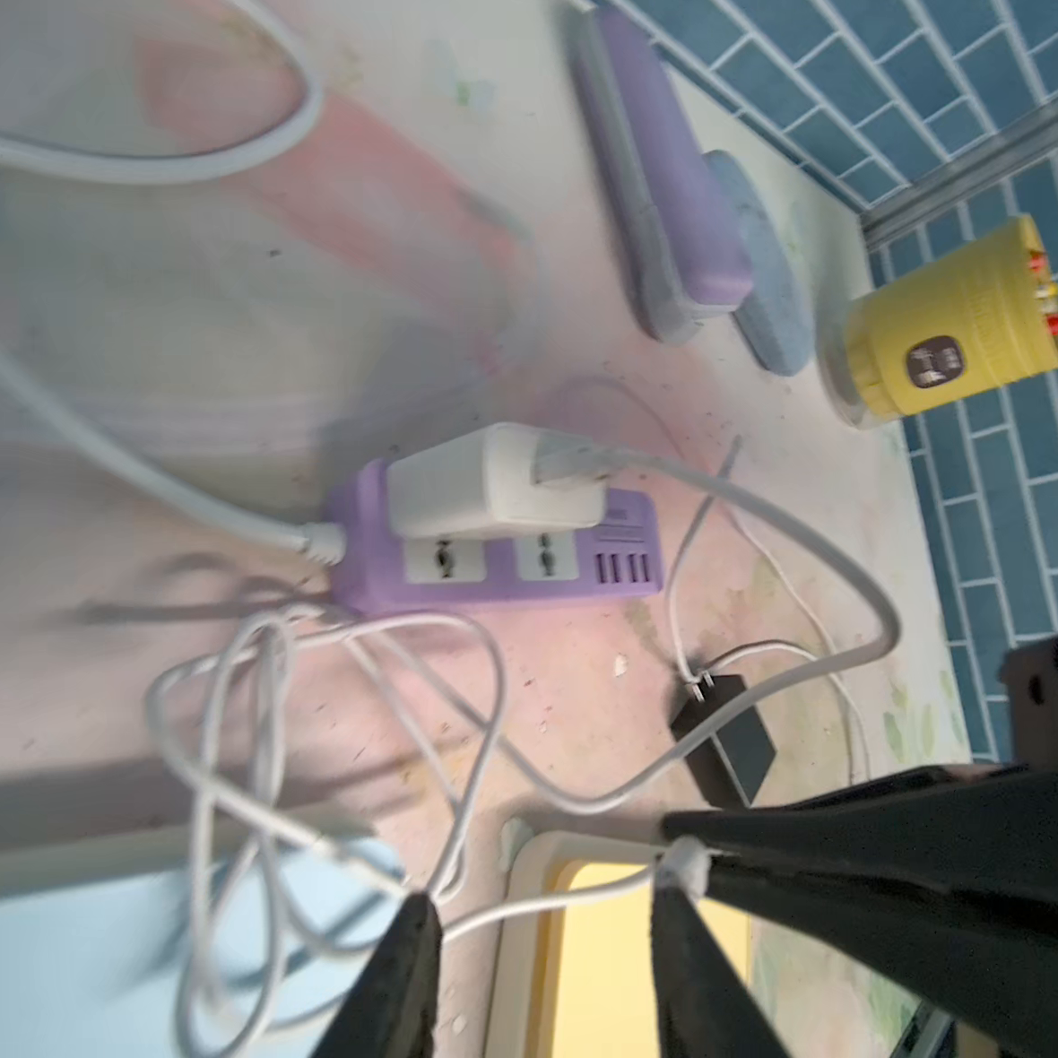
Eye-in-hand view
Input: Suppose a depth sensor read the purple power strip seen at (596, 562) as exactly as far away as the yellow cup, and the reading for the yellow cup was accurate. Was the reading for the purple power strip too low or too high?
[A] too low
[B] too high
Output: [B]
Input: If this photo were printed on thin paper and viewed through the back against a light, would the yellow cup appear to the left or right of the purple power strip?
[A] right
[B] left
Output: [B]
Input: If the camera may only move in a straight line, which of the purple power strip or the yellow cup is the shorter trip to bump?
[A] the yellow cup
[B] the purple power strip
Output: [B]
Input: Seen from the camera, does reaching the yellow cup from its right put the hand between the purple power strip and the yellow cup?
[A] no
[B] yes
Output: [A]
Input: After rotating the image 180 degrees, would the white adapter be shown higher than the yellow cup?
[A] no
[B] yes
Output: [B]
